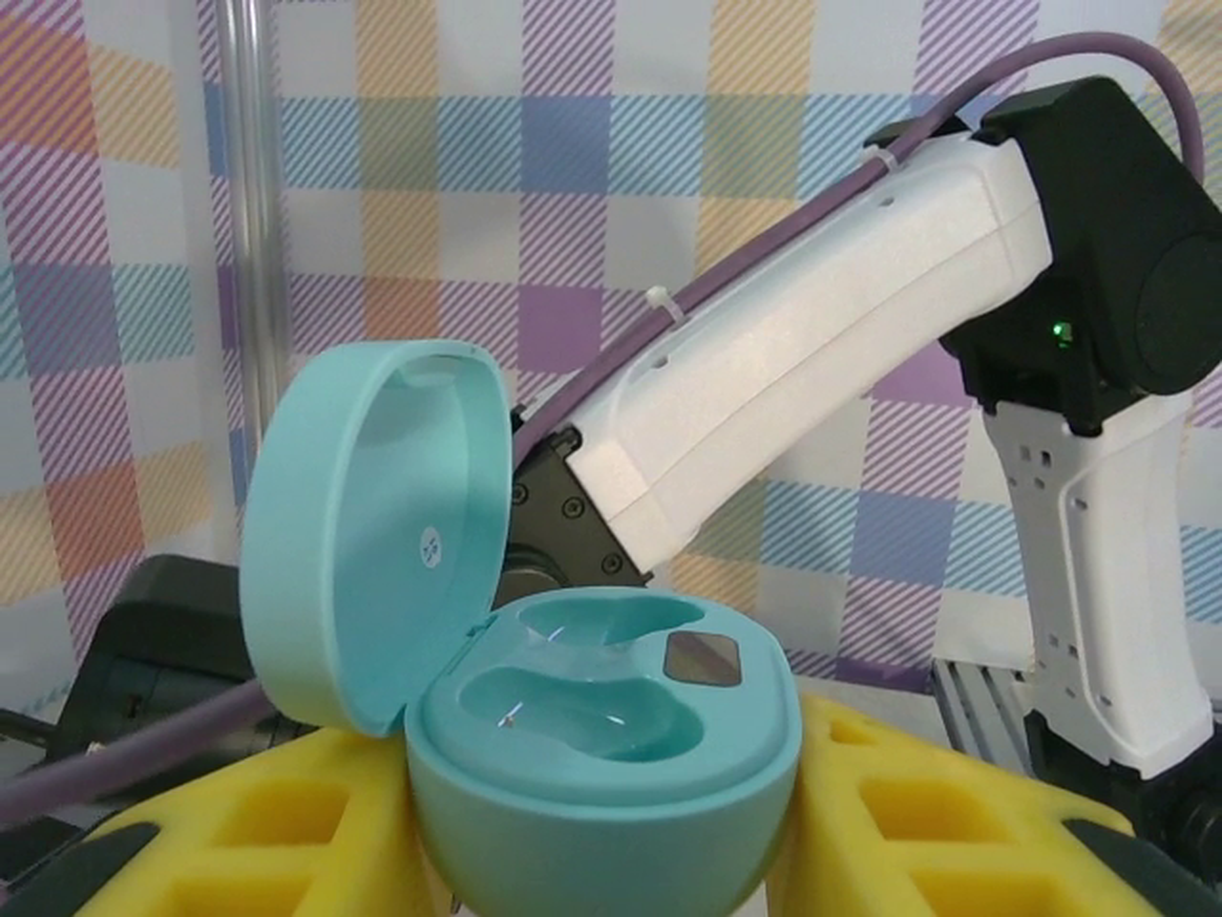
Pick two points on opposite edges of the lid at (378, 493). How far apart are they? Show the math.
Physical size: about 3.6 cm
Opposite edges: (356, 731), (393, 343)
Apparent size = sqrt((393 - 356)^2 + (731 - 343)^2) = 390 px
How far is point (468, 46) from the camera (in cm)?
71.7
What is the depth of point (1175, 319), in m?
0.260
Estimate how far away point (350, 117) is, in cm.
76.1
